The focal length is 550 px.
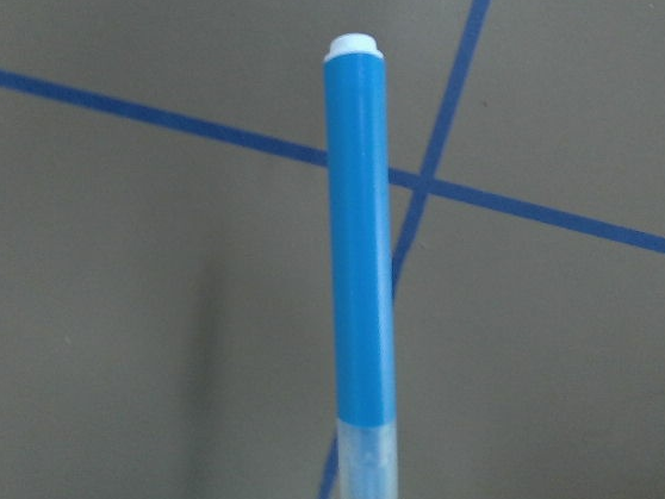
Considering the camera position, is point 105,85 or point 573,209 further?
point 573,209

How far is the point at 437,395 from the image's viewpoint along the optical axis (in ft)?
1.26

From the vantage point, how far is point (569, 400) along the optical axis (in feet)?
1.30

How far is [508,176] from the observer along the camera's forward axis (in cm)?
35.0

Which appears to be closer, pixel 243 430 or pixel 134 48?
pixel 134 48

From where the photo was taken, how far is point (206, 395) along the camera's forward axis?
0.37m

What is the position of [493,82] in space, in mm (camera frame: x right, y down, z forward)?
(98, -102, 335)

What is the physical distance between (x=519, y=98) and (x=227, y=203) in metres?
0.19

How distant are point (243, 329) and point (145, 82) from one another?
0.534 ft

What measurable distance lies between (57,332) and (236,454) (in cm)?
14.4

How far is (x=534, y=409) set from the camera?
1.295 feet

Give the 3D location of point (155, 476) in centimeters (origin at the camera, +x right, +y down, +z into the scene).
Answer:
(-12.1, 15.6, 37.7)

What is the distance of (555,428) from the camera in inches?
15.76

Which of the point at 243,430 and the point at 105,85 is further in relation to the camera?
the point at 243,430

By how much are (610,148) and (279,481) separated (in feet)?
1.03

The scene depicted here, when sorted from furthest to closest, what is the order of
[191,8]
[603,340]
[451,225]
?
[603,340]
[451,225]
[191,8]

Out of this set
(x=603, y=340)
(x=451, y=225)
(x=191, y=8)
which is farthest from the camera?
(x=603, y=340)

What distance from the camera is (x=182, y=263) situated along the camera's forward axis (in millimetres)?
343

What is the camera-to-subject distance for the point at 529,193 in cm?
35.4

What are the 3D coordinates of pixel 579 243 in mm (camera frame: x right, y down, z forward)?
(163, -4, 366)

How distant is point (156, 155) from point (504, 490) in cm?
33.8

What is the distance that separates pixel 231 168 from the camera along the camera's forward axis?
1.090 ft

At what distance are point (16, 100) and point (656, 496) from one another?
520 millimetres
